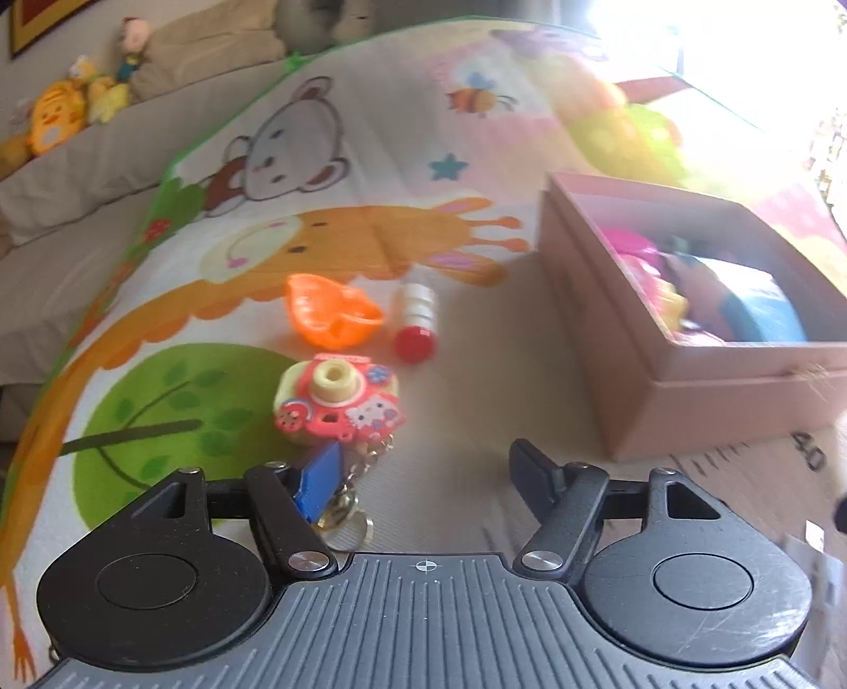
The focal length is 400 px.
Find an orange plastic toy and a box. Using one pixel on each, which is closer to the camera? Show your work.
Orange plastic toy: at (336, 317), depth ≈ 21.3 cm
Box: at (663, 396), depth ≈ 13.1 cm
Compare the depths: 13.1 < 21.3
Closer to the camera: box
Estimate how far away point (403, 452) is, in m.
0.172
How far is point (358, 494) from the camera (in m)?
0.156
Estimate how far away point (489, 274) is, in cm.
27.6
